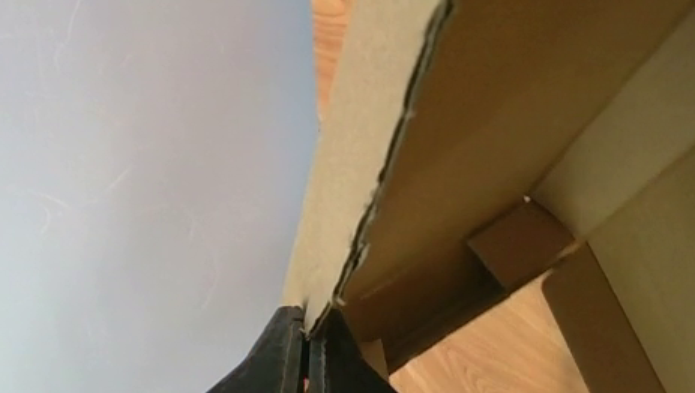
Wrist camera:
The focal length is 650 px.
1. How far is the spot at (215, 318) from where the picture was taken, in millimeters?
That's 664 mm.
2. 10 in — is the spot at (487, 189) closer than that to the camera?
Yes.
